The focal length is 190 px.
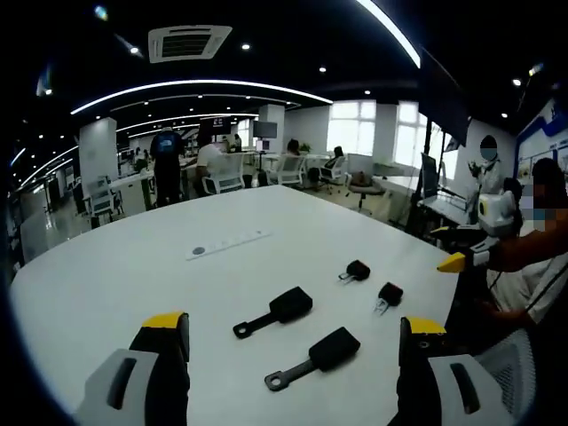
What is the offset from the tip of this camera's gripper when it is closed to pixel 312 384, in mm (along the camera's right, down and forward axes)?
(26, 179, 93)

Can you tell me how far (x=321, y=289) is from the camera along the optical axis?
409 mm

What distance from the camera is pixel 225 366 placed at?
0.22 meters

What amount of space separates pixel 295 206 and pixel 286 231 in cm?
27.2

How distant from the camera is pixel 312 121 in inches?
229.79

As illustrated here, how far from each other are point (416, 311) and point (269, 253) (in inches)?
16.64

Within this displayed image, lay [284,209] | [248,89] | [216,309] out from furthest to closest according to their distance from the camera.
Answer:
[248,89], [284,209], [216,309]

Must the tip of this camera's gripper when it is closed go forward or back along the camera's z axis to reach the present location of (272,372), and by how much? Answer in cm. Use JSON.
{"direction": "forward", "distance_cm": 11.0}

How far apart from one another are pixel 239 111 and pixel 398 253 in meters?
7.23

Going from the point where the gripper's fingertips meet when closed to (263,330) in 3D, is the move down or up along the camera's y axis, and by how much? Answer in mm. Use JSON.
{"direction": "down", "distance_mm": 128}

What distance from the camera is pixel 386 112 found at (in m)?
3.97

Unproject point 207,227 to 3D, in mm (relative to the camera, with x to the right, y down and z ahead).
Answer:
(-320, 1, 645)

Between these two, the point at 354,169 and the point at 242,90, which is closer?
the point at 354,169

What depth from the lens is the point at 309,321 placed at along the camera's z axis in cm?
32.6

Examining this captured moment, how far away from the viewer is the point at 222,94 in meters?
4.24

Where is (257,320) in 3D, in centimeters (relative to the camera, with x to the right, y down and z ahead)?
(-6.6, 17.3, 31.3)

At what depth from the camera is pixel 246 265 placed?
0.47 metres

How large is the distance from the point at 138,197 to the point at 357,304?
3146 millimetres

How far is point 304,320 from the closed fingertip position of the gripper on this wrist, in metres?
0.24

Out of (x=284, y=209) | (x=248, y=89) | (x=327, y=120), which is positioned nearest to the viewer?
(x=284, y=209)

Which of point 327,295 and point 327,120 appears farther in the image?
point 327,120

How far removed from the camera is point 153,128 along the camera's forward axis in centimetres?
462.5

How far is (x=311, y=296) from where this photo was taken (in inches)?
15.25

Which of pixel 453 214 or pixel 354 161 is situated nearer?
pixel 453 214

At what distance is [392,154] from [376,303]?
5.09 m

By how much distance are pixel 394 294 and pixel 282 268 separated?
0.28 meters

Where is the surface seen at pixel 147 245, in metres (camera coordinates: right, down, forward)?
(-0.494, 0.061, 0.494)
